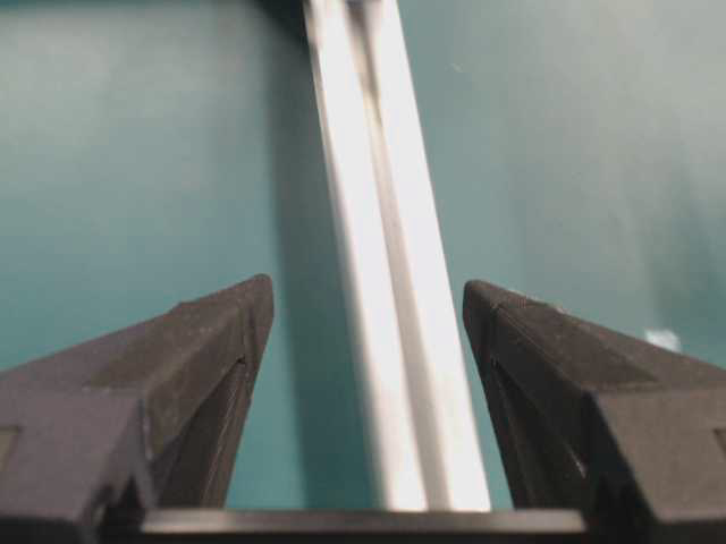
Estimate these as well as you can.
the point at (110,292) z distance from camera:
10 in
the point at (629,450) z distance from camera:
3 in
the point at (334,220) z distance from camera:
10 in
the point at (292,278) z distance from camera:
10 in
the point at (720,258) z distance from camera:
11 in
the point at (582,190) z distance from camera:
11 in
